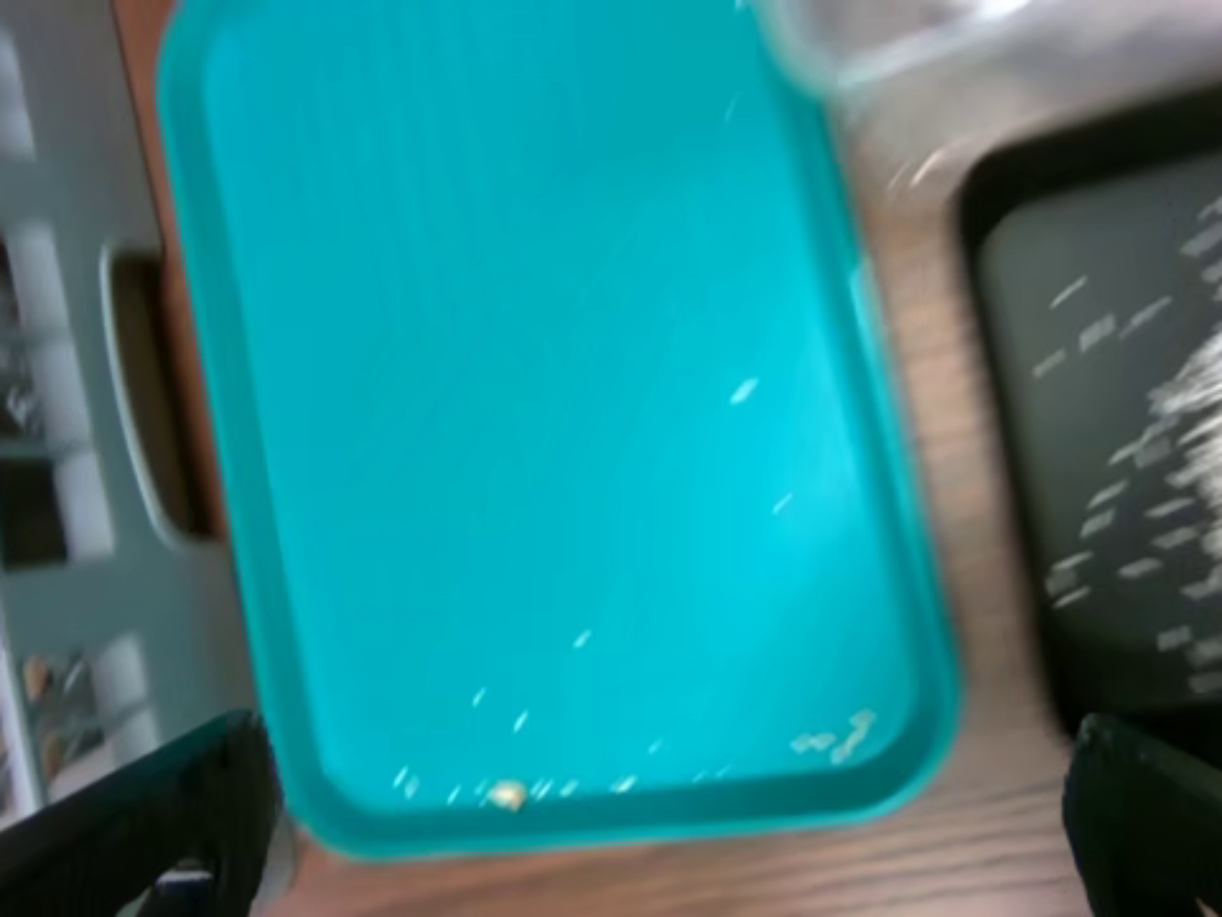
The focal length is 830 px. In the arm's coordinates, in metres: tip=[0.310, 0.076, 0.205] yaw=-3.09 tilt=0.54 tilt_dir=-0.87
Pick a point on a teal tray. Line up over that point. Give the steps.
Teal tray: pixel (591, 594)
Going straight down, the gripper lands at: (874, 553)
Offset right in the image ≈ -0.110 m
Offset up in the image ≈ -0.022 m
Image right, in the arm's axes = (cos(yaw), sin(yaw)) = (cos(-3.09), sin(-3.09)) = (-0.999, -0.052)
Image up, in the arm's axes = (-sin(yaw), cos(yaw)) = (0.052, -0.999)
Move = offset right * image right + offset up * image up = -0.110 * (-0.999, -0.052) + (-0.022) * (0.052, -0.999) = (0.109, 0.028) m
New position = tip + move = (0.310, 0.076) + (0.109, 0.028) = (0.419, 0.104) m
Distance to move = sqrt(0.109^2 + 0.028^2) = 0.113 m
Already lined up (within 0.02 m)? 0.113 >= 0.02, so no
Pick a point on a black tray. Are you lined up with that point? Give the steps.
Black tray: pixel (1085, 202)
Going straight down, the gripper lands at: (874, 553)
Offset right in the image ≈ 0.066 m
Offset up in the image ≈ 0.117 m
Image right, in the arm's axes = (cos(yaw), sin(yaw)) = (cos(-3.09), sin(-3.09)) = (-0.999, -0.052)
Image up, in the arm's axes = (-sin(yaw), cos(yaw)) = (0.052, -0.999)
Move = offset right * image right + offset up * image up = 0.066 * (-0.999, -0.052) + 0.117 * (0.052, -0.999) = (-0.060, -0.120) m
New position = tip + move = (0.310, 0.076) + (-0.060, -0.120) = (0.250, -0.044) m
Distance to move = sqrt((-0.060)^2 + (-0.120)^2) = 0.134 m
Lined up (within 0.02 m)? 0.134 >= 0.02, so no
